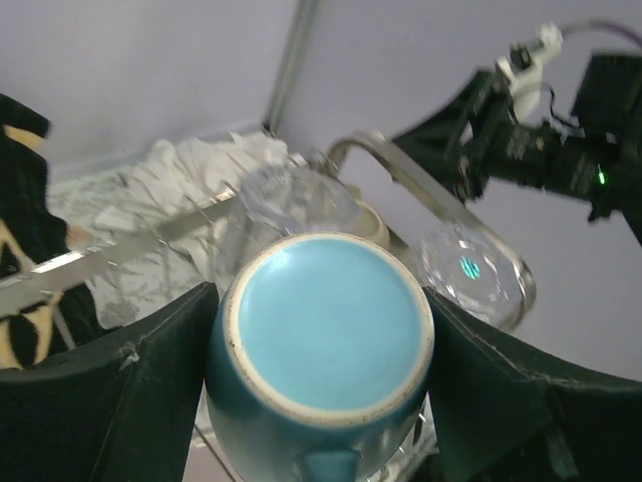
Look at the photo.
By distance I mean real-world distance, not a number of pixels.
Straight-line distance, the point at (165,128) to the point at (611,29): seventy-four centimetres.
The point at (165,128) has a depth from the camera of seventy-eight centimetres.
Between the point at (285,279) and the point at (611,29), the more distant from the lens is the point at (611,29).
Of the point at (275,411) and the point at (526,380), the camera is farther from the point at (275,411).
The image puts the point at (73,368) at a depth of seven centimetres.
